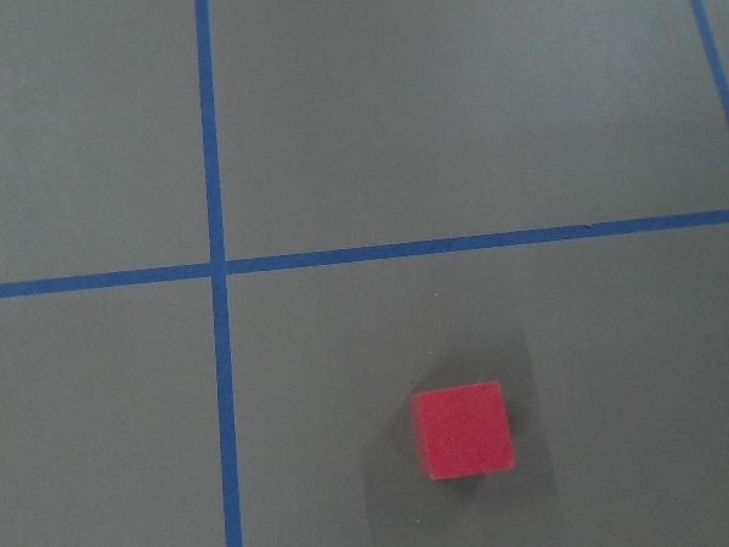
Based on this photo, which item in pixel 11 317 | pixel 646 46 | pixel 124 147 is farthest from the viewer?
pixel 646 46

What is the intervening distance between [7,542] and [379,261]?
310 mm

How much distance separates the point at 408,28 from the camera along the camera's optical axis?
1.533ft

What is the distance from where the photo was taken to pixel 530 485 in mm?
388

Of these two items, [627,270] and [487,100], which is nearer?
[627,270]

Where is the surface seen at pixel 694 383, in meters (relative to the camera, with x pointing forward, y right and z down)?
(0.408, 0.241, 0.080)

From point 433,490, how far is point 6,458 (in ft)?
0.946

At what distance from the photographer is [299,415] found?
0.393 m

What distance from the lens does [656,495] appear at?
1.280 ft

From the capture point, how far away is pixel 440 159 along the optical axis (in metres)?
0.441

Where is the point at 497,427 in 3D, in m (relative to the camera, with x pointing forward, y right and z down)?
(0.342, 0.081, 0.094)

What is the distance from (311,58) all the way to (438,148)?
0.127 metres

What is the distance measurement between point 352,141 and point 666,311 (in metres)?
0.271

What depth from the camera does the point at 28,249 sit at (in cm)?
41.2

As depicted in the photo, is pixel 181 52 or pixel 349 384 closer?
pixel 349 384

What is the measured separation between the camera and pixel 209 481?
38.1 cm

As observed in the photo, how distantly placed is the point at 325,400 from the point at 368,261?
0.105 metres

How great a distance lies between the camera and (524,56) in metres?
0.465

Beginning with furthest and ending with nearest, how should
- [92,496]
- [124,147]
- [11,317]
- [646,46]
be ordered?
[646,46]
[124,147]
[11,317]
[92,496]

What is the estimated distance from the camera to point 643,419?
401 mm

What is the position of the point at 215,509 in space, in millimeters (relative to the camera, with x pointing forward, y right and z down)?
(377, -99, 158)

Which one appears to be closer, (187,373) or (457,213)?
(187,373)

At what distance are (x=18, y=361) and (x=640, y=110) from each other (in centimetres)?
51.0
